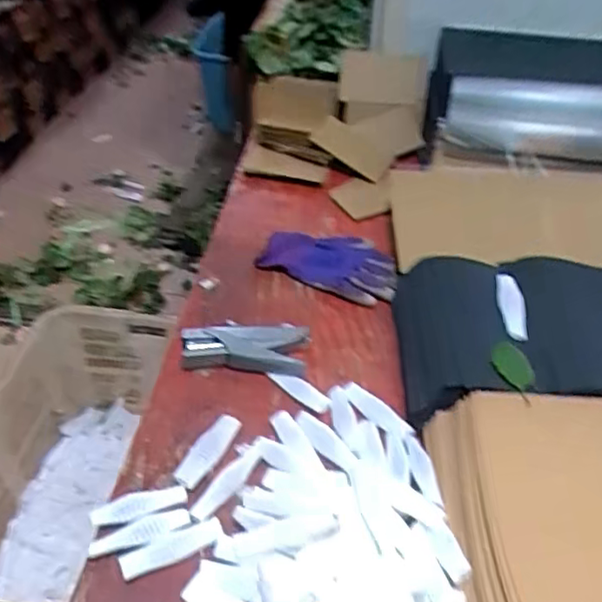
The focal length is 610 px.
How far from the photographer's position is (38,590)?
125.2 cm

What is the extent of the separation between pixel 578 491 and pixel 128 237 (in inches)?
76.84

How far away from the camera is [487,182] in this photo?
3.252 feet

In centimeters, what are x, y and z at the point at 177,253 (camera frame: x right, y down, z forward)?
(-43.9, -16.8, 215.9)

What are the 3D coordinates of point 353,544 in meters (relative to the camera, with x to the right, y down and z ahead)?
(0.045, 0.208, 0.522)

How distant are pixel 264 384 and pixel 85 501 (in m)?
0.919

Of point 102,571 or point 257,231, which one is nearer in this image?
point 102,571

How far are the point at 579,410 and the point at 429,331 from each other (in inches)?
7.19

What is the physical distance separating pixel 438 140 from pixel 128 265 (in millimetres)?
1388

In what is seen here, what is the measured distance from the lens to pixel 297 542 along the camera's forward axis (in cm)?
53.2

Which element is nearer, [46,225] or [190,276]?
[190,276]

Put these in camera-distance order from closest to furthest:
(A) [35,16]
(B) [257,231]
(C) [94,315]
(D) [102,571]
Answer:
(D) [102,571] < (B) [257,231] < (C) [94,315] < (A) [35,16]

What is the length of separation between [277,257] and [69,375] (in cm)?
98.0

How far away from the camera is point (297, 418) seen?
652mm

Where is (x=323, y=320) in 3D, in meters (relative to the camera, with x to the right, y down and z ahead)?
(0.029, 0.026, 0.808)

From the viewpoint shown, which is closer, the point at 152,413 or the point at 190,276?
the point at 152,413

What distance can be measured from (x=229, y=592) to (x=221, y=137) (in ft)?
6.988

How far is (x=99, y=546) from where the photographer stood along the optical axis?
0.546 meters

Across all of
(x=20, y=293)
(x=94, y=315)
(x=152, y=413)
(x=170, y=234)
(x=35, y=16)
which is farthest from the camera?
(x=35, y=16)

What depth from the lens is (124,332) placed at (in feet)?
4.857

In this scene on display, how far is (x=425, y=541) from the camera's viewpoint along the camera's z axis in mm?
537

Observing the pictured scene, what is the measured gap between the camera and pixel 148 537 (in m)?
0.549

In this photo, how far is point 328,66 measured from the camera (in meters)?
1.322
